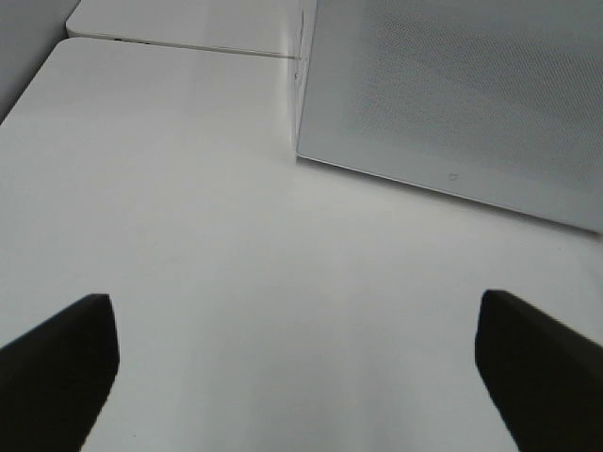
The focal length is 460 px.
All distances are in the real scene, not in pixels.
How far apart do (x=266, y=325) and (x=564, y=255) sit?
0.307 metres

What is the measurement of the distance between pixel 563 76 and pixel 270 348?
33.3 cm

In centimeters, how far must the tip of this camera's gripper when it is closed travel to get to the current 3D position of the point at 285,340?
27.6

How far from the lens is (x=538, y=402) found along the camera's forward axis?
0.315 feet

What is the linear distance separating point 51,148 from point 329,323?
353 millimetres

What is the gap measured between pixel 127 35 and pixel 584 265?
2.099ft

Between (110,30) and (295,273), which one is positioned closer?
(295,273)

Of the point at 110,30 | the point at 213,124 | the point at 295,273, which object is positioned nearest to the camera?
the point at 295,273

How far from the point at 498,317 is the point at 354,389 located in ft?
0.913

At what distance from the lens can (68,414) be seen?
9.7cm

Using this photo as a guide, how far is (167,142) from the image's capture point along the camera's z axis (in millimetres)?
530

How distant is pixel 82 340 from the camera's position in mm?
102

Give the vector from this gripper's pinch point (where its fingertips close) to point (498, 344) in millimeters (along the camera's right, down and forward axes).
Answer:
(47, 1, -10)

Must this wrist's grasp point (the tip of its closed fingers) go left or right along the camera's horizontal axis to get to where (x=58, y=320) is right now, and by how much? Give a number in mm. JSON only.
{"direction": "left", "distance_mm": 51}

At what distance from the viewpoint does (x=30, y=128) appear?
0.524 metres

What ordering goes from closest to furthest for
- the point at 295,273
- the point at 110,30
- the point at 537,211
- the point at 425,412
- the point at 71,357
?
the point at 71,357 < the point at 425,412 < the point at 295,273 < the point at 537,211 < the point at 110,30

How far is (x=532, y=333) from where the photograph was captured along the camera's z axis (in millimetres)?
97

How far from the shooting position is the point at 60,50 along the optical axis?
2.066 feet

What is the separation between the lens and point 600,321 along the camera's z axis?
421 mm

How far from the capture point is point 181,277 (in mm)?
415

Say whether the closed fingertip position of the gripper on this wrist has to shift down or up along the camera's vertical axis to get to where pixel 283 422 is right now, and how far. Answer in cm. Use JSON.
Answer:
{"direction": "down", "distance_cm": 12.7}

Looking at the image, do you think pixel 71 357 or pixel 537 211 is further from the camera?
pixel 537 211

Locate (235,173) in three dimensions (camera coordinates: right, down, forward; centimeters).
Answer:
(-7.1, -3.5, 50.7)

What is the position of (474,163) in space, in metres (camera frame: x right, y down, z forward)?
(0.176, -0.043, 0.471)

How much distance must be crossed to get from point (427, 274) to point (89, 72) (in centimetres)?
48.5

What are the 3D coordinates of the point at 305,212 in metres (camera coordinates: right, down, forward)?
(0.006, 0.007, 0.479)

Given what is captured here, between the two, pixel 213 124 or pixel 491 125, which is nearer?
pixel 491 125
